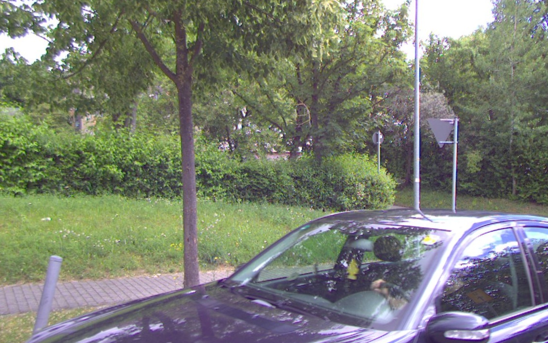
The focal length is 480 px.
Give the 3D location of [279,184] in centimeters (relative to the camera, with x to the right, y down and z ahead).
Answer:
(16, 35, 1349)

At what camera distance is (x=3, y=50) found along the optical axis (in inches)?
203

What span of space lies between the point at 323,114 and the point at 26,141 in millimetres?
7851

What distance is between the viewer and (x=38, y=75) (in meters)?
5.22

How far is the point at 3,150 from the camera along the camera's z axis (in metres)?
9.67

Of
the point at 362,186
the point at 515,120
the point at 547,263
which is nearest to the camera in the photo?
the point at 547,263

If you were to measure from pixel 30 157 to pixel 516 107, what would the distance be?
18914 millimetres

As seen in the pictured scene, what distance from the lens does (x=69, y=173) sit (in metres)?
10.5

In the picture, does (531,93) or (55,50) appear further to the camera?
(531,93)

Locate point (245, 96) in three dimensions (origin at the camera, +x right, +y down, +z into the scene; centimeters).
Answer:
(-86, -220, 1484)

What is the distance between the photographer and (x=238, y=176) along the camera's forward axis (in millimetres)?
12796

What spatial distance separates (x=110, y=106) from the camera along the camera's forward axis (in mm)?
5234

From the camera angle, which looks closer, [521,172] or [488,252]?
[488,252]

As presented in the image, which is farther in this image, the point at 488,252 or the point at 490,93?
the point at 490,93

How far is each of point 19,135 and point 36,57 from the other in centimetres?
614

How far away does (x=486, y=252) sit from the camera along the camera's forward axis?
2560mm

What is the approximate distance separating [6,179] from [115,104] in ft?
17.6

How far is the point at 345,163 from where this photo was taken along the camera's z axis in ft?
51.1

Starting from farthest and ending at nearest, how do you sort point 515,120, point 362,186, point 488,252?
point 515,120 → point 362,186 → point 488,252

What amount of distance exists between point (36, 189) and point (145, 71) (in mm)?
5560

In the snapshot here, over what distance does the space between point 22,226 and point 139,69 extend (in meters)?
3.85

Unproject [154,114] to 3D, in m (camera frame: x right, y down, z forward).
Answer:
(-5.85, -2.69, 23.75)

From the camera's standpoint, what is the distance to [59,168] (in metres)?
10.5
